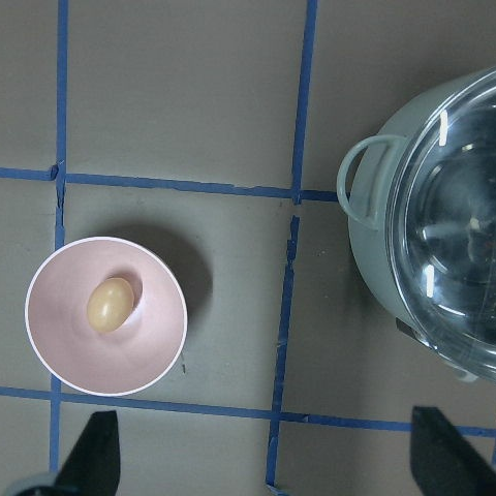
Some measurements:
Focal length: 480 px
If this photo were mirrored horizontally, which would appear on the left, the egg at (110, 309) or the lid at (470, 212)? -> The lid.
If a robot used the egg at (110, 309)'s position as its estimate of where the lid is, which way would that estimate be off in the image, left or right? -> Left.
